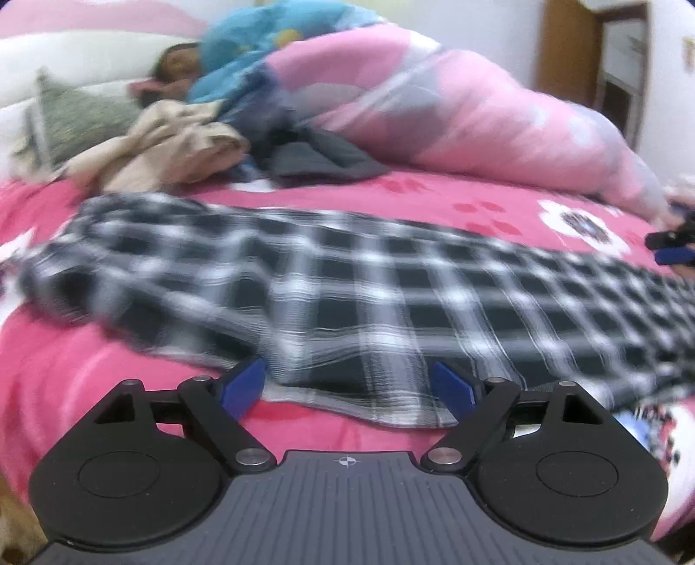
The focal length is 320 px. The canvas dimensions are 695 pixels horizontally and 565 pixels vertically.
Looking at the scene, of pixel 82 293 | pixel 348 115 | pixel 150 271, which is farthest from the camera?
pixel 348 115

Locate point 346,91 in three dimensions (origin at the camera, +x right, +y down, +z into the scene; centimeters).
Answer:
(-0.5, -37.8, 55.6)

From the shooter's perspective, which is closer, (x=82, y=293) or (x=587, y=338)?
(x=82, y=293)

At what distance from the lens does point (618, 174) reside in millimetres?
694

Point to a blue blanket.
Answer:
[261, 48]

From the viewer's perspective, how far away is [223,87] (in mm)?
575

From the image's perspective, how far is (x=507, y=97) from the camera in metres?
0.560

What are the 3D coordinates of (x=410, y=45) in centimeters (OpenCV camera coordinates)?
(12.4, -48.9, 52.5)

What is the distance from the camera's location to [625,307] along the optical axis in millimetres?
255

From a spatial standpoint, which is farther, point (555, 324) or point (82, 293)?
point (555, 324)

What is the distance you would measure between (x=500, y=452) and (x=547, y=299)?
24.4 centimetres

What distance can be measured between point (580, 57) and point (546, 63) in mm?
434

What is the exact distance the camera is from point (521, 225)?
0.465 metres

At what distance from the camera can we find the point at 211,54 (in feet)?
2.028

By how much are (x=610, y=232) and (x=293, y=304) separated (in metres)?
0.692

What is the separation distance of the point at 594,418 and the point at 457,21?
2721 mm

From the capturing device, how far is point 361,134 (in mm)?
581

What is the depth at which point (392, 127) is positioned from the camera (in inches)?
22.45
